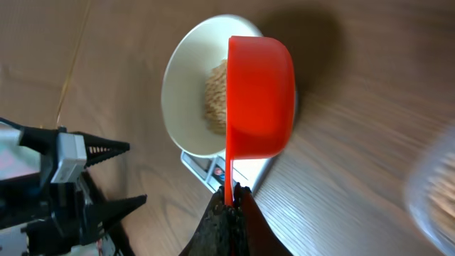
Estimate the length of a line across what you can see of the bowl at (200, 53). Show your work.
Physical size ~ 16.9 cm
Opposite edges: (182, 149), (226, 15)
Apparent size = sqrt((226 - 182)**2 + (149 - 15)**2) = 141 px
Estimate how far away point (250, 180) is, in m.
0.319
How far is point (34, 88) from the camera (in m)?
0.818
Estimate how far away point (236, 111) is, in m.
0.086
